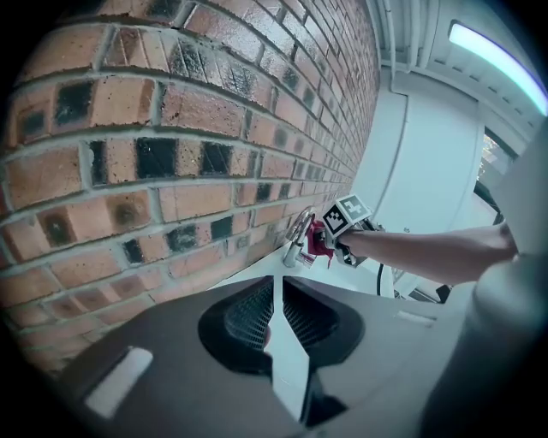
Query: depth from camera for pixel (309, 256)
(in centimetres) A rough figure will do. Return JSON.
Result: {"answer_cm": 42}
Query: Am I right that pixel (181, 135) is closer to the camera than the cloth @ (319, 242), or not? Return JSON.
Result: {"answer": true}
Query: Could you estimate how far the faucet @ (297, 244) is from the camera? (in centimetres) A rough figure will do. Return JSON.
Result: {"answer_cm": 41}
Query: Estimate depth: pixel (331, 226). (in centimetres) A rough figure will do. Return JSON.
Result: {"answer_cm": 27}
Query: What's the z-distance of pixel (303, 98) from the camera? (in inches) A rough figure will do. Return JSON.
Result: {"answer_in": 9}
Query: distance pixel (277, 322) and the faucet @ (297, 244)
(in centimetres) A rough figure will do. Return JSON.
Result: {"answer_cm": 24}
